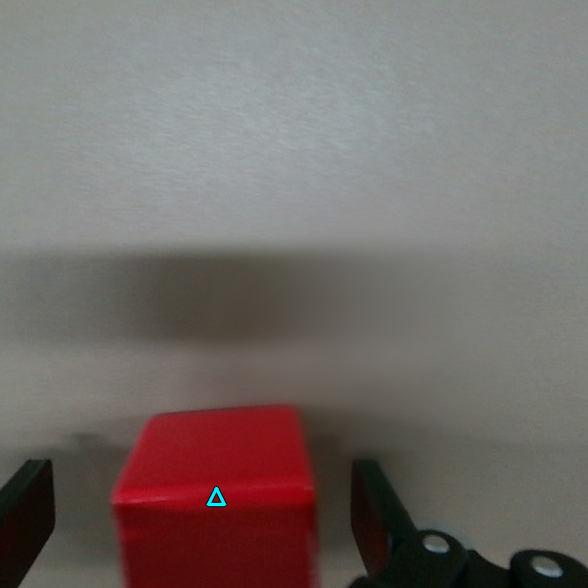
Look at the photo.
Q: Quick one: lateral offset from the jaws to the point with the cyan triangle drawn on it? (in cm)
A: 0.6 centimetres to the right
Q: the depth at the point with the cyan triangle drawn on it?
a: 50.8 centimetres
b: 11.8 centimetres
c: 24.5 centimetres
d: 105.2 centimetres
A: b
